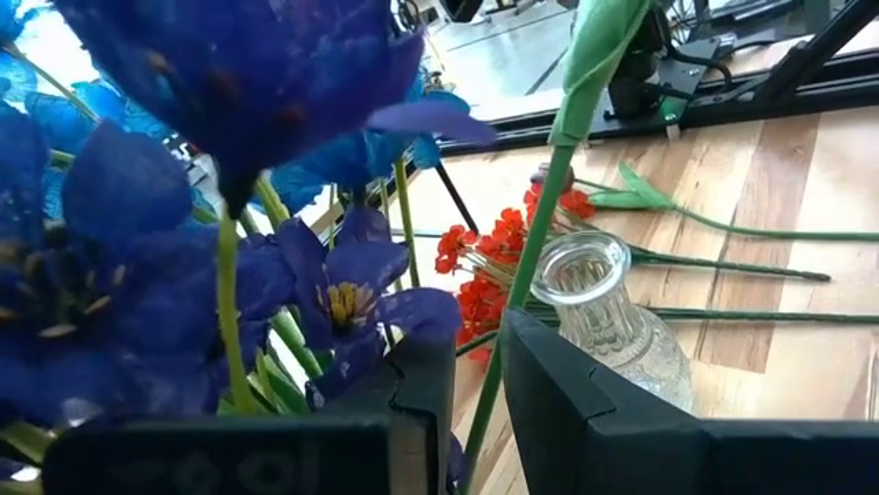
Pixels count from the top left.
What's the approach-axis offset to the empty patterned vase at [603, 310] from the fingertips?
0.087 metres.
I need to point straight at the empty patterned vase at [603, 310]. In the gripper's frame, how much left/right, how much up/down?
Right by 0.064 metres, down by 0.040 metres.
